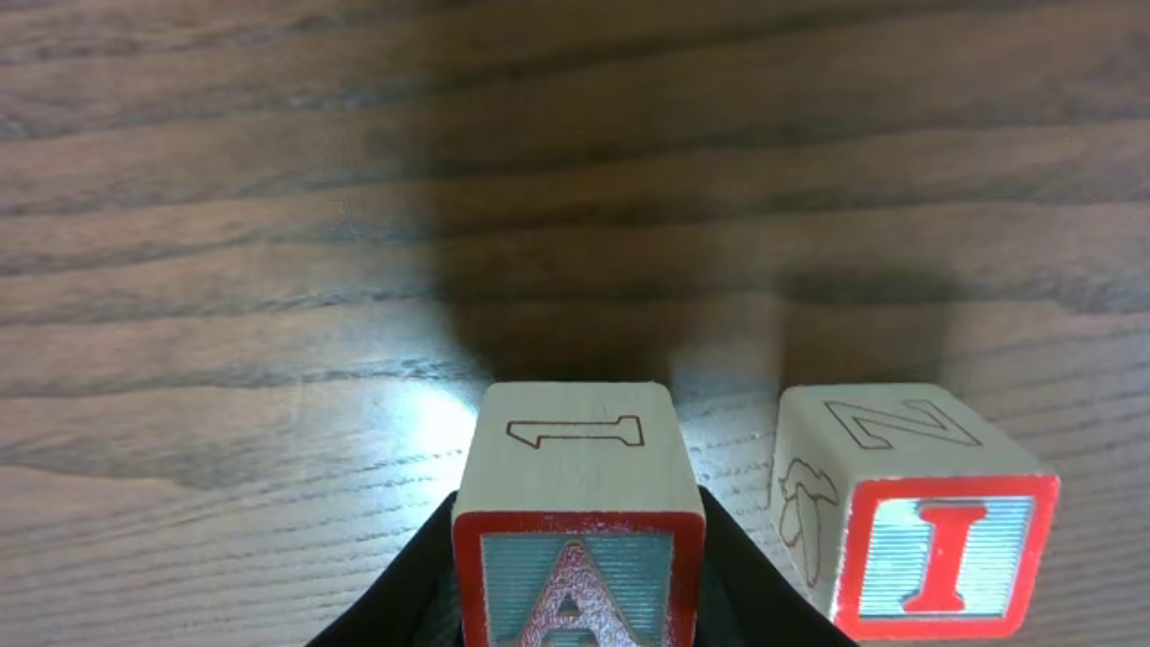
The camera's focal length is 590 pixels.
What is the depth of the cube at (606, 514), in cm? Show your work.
Real span: about 2.9 cm
Opposite edges: (453, 514), (703, 514)
Apparent span = 703 - 453 = 250 px
Distance from the camera = focal length * real span / apparent span = 590 * 2.9 / 250 = 6.8 cm
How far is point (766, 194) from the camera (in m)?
0.100
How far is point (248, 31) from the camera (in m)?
0.093
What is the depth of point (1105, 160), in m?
0.097
